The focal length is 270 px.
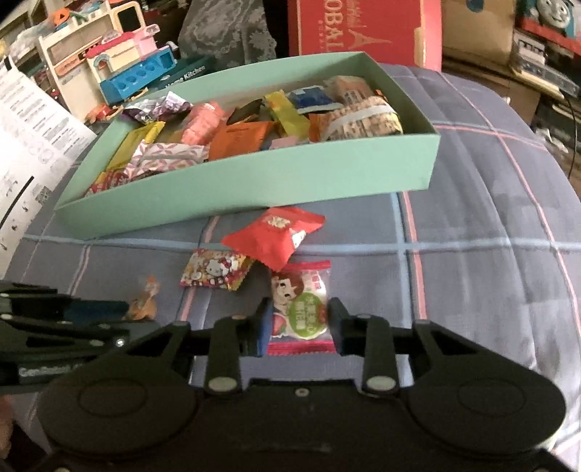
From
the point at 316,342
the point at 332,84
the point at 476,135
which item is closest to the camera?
the point at 316,342

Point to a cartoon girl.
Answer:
[301, 309]

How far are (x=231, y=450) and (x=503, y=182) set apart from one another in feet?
0.976

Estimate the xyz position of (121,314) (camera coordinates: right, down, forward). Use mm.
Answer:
(-130, 54, 160)

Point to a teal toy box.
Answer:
[189,75]

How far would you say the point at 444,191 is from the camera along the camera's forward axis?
215mm

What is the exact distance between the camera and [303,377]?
14.5cm

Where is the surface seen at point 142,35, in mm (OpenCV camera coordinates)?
(-567, -729, 626)

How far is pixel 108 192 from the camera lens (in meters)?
0.195

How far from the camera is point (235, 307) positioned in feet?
0.593

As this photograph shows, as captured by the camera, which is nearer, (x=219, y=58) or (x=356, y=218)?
(x=356, y=218)

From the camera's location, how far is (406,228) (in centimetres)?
20.0

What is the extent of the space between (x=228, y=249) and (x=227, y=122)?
190mm

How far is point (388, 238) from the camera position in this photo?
0.647 feet

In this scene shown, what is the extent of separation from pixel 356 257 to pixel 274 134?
178mm

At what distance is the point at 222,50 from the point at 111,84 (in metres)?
0.443

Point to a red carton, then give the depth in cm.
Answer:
[356, 28], 43.5 cm

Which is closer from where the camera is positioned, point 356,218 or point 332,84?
point 356,218

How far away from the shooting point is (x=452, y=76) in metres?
0.396

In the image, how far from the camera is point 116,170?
0.861ft
